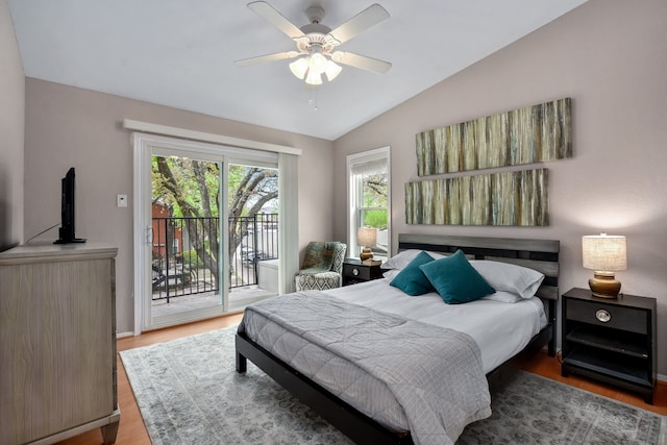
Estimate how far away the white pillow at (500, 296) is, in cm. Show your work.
Edges: (487, 295), (520, 300)
Actual size ≈ 27.6 cm
Apparent size = √((520 - 487)² + (300 - 295)²) = 33 px
Focal length ≈ 330 px
Distance = focal length · actual size / apparent size = 330 · 27.6 / 33 = 276.0 cm
